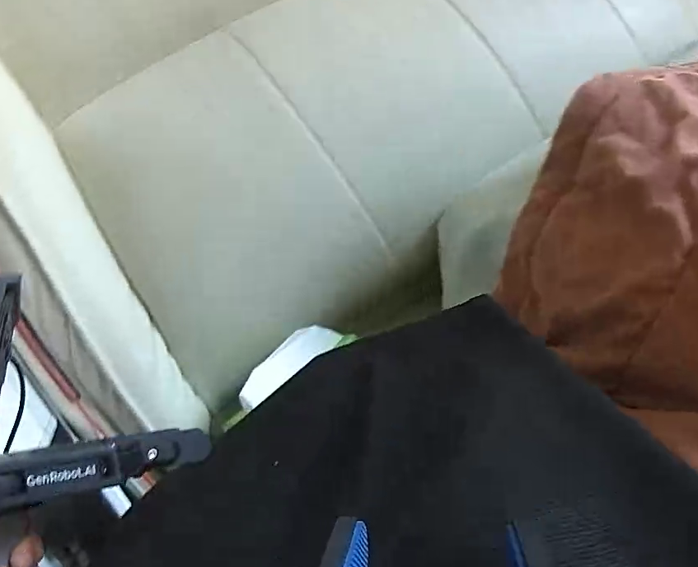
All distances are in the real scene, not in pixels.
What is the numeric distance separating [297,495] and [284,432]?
40 millimetres

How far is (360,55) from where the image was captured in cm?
46.5

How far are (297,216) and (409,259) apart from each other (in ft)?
0.36

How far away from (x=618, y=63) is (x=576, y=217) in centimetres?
38.7

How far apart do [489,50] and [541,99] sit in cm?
7.5

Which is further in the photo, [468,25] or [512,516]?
[468,25]

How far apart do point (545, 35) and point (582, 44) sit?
0.05 metres

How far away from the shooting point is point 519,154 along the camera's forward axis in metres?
0.51

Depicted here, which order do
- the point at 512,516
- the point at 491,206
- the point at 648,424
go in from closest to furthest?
the point at 512,516 → the point at 648,424 → the point at 491,206

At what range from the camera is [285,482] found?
219 millimetres

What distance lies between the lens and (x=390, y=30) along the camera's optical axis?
475 mm

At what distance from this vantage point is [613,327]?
0.26 meters

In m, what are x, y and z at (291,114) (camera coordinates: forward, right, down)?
(0.447, -0.053, -0.148)

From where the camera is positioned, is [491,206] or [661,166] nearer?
[661,166]

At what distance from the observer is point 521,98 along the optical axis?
20.11 inches

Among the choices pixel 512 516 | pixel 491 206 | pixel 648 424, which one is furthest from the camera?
pixel 491 206

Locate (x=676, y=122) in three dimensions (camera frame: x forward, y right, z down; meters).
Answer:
(0.308, 0.216, -0.126)

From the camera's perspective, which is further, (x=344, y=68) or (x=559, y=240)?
(x=344, y=68)

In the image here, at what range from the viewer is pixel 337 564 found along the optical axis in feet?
0.31

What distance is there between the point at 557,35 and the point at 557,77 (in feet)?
0.20

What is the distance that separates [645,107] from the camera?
0.32 meters

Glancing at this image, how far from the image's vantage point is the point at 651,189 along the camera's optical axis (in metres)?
0.28

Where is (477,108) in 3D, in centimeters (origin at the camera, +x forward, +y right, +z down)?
(49.5, 11.7, -17.7)
